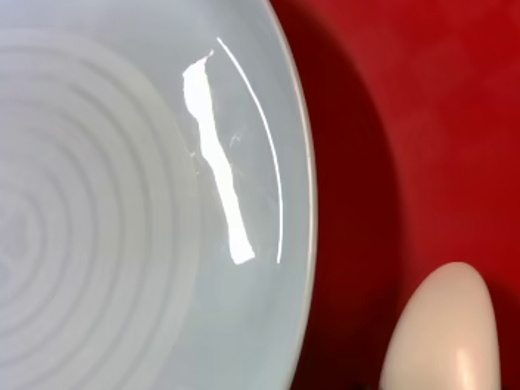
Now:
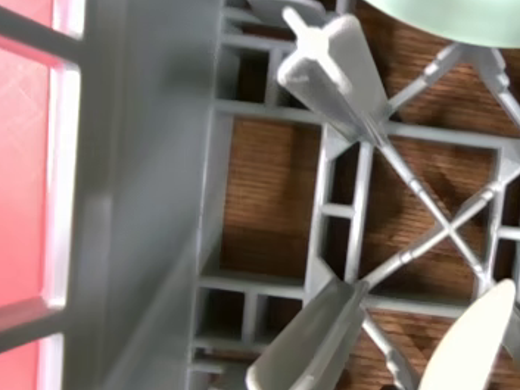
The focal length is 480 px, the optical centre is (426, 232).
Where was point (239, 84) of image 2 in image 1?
out of view
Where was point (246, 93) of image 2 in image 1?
out of view
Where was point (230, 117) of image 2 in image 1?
out of view
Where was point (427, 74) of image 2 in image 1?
out of view
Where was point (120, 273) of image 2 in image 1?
out of view
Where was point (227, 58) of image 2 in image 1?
out of view
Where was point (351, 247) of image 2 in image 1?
out of view
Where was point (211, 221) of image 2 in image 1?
out of view
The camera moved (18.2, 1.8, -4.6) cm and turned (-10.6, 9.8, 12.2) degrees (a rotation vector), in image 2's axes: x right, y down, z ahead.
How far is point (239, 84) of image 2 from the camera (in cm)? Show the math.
Same point in image 1: out of view, so can't triangulate
Depth ≈ 14.7 cm
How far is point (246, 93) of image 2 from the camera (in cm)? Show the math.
Same point in image 1: out of view, so can't triangulate
Depth ≈ 14.8 cm
